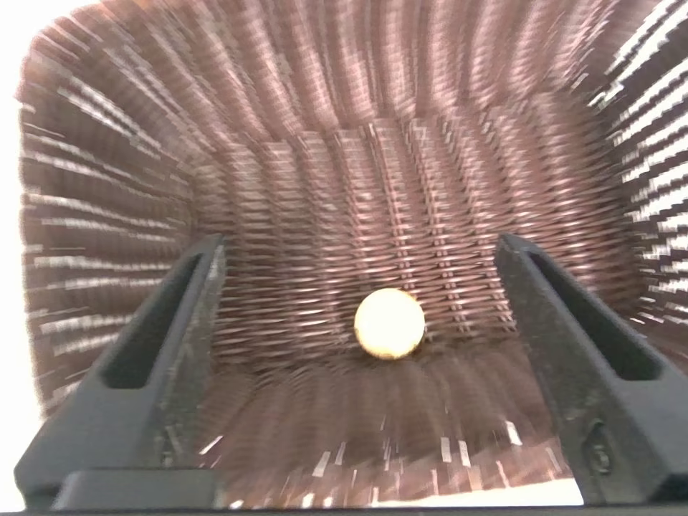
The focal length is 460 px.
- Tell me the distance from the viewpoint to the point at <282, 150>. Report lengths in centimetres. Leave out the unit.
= 28.1
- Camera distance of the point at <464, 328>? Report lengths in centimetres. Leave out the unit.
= 26.4
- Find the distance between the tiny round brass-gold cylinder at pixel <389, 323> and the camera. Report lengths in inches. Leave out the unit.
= 9.9
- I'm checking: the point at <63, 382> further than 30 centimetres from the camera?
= No
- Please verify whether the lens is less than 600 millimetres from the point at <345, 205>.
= Yes
